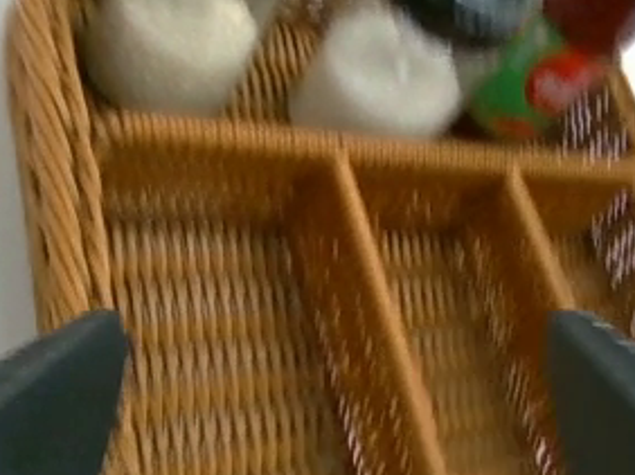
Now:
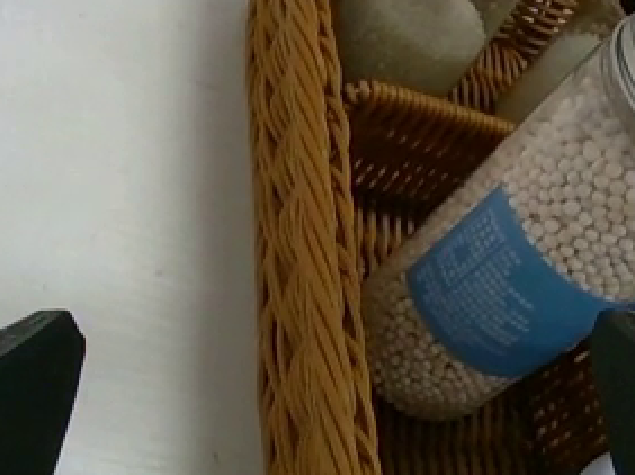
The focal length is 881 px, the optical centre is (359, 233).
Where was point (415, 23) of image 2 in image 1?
[174, 36]
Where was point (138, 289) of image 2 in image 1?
out of view
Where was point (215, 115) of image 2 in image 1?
out of view
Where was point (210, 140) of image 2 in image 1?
out of view
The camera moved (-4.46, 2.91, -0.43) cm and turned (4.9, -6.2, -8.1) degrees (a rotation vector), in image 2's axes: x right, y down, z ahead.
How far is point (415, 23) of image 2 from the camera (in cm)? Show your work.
Match in image 1: (174, 36)
Lens distortion: small
Corrected for the turn = (174, 36) rotated by (-4.9, 6.2, 8.1) degrees = (297, 99)
Disparity in x = 297 − 415 = -118 px
Pixels from centre = 297 − 359 = -62 px
Depth = (focal length × move right − pixels from centre × move ahead) ÷ disparity = (881 × (-4.46) − (-62) × (-0.43)) ÷ (-118) = (-3929.26 − 26.66) ÷ (-118) = -3955.92 ÷ (-118) = 33.5 cm
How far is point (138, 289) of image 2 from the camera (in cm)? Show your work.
Match in image 1: out of view, so can't triangulate
Depth ≈ 28.0 cm
